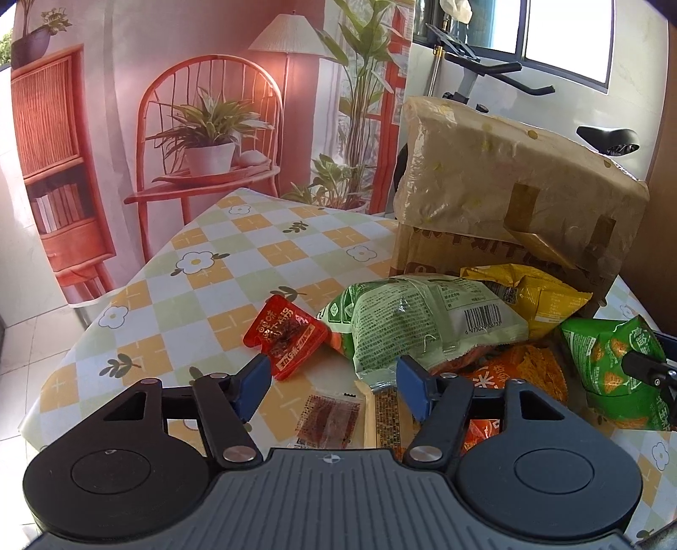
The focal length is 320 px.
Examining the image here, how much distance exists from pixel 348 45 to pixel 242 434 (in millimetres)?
1050

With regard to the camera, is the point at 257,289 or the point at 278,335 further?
the point at 257,289

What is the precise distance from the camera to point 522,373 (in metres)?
0.211

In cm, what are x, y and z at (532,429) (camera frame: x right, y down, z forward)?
(4.9, 3.5, 6.1)

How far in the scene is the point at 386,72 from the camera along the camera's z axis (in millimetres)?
904

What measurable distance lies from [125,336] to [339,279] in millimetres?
269

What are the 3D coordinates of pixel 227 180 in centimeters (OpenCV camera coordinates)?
(-29.7, -29.7, 82.5)

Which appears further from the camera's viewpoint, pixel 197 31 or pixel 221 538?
pixel 197 31

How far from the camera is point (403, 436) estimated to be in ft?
0.685

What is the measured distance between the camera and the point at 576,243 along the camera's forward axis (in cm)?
26.9

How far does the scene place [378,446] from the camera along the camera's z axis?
0.671ft

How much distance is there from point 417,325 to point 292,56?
0.844 meters

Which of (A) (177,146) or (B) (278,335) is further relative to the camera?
(A) (177,146)

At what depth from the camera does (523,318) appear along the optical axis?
8.81 inches

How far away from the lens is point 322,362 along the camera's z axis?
29.7 centimetres

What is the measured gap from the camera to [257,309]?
34.7 centimetres

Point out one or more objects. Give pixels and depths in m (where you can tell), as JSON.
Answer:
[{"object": "small clear sachet", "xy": [330, 419]}, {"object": "taped cardboard box", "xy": [499, 199], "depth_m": 0.277}, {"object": "orange bag", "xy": [525, 372]}, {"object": "yellow bag", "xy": [538, 296], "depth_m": 0.232}, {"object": "bench", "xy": [220, 262], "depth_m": 0.414}, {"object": "red sachet", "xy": [286, 339], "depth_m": 0.302}]

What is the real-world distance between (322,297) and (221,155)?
616 millimetres
